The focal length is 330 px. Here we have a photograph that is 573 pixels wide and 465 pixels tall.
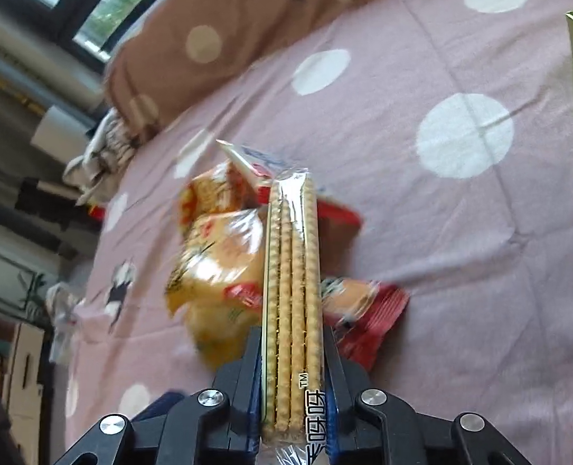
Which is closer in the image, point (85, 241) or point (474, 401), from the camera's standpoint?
point (474, 401)

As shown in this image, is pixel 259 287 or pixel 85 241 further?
pixel 85 241

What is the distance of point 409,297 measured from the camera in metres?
0.152

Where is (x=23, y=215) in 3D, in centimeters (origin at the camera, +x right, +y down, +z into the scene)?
(-112.0, -9.4, 105.6)

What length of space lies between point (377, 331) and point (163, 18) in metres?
0.586

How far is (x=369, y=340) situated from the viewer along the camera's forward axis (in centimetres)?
13.8

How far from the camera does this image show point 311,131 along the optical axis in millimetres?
269

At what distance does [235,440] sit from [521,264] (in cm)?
13.9

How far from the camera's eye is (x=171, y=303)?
0.616 feet

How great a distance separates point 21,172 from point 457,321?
1580mm

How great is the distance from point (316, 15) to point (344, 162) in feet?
1.104

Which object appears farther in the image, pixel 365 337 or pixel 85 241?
pixel 85 241

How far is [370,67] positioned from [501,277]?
21.9cm

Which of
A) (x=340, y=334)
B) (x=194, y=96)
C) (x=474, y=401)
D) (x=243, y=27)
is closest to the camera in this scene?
(x=474, y=401)

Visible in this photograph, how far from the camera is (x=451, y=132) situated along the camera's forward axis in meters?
0.180

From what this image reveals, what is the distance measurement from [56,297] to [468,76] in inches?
38.12

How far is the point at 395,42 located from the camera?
25.9 centimetres

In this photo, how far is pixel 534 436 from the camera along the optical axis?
3.25 inches

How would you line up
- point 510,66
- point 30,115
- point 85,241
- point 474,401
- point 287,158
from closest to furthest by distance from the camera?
point 474,401, point 510,66, point 287,158, point 30,115, point 85,241

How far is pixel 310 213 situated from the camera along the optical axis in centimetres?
13.1

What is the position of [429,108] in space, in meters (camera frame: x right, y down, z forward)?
(0.098, -0.087, 0.200)

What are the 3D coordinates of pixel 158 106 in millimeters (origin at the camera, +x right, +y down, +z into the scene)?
(-250, -250, 571)

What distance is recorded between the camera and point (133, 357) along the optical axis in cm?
28.6
